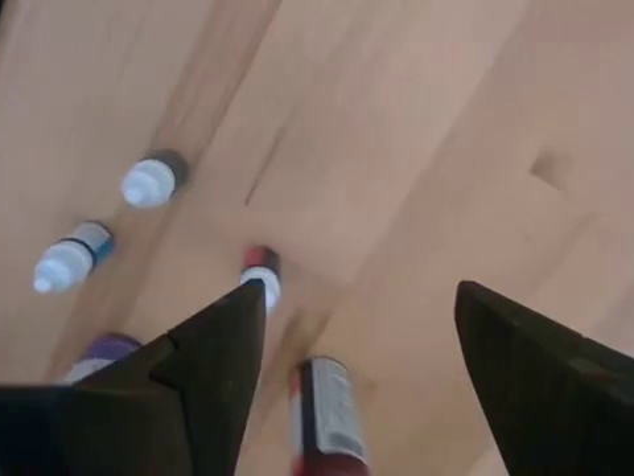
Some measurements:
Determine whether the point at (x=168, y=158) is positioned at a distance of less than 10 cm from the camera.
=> no
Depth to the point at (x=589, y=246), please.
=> 22.1 cm
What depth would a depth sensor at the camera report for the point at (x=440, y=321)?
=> 22.9 cm
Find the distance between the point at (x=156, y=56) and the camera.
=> 17.7 cm
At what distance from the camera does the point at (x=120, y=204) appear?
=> 19.6 cm
